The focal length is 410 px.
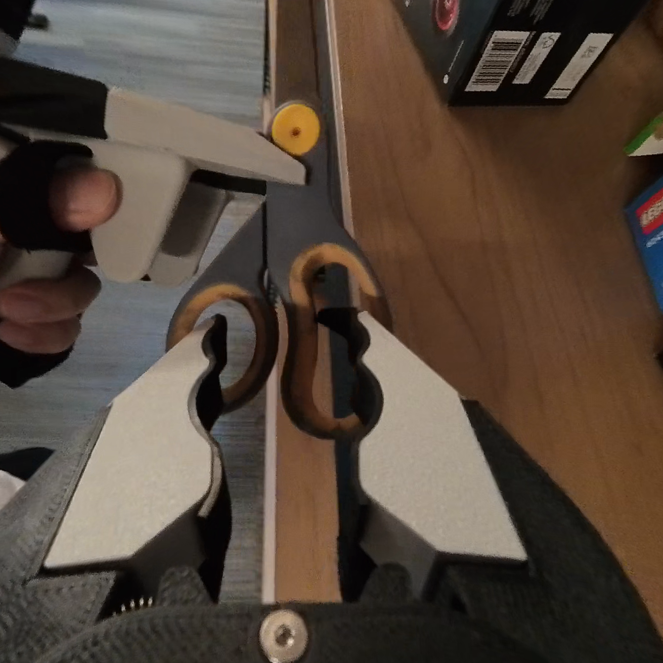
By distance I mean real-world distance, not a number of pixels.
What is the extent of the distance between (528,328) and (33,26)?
2894mm

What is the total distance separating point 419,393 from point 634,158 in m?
0.288

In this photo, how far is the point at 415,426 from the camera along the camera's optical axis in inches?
3.46

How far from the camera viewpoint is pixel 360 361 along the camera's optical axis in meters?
0.108

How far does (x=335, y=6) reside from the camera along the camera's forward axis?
1.031 ft

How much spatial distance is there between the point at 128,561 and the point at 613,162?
1.116 ft

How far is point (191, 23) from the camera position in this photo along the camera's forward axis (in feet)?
7.462

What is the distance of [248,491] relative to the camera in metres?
1.215

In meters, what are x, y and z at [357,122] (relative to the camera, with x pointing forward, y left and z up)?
(0.259, -0.014, 0.125)

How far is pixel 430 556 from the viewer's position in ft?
0.207

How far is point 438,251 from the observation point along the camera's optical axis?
223 mm

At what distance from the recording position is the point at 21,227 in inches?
4.93

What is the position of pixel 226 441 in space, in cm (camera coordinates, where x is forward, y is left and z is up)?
(127.3, 34.7, -36.5)

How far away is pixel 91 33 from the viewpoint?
2.097m

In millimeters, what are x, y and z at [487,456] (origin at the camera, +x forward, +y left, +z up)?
(82, -30, -25)
